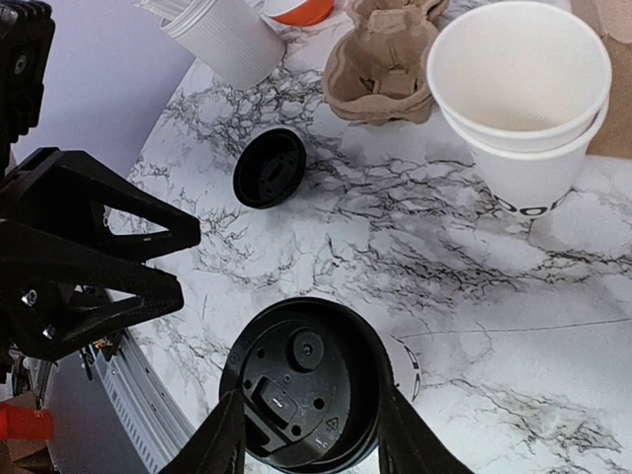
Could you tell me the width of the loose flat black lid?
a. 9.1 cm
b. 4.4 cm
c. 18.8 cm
a
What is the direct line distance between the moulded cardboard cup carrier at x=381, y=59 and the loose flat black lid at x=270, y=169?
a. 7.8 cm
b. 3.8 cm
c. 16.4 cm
c
